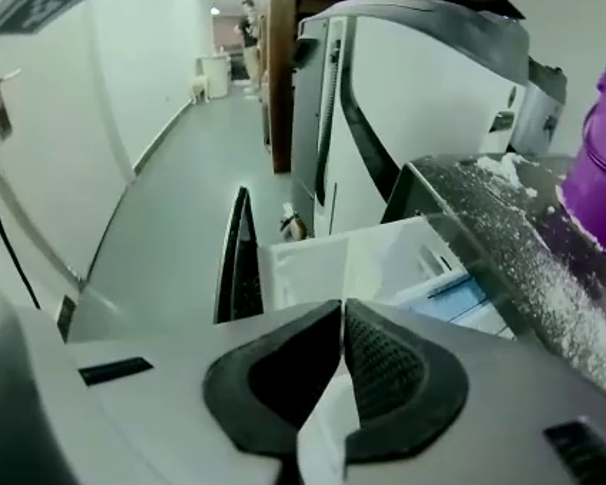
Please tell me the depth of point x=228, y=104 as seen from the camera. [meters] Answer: Point x=228, y=104 is at a depth of 3.04 m.
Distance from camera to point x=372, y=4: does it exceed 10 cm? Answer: Yes.
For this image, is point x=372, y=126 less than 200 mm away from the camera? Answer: No.
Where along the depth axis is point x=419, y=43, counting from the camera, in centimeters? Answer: Looking through the camera, point x=419, y=43 is about 23 cm away.
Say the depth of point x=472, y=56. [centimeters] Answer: From where the picture was taken, point x=472, y=56 is about 20 cm away.
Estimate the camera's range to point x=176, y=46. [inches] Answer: Looking through the camera, point x=176, y=46 is about 80 in away.
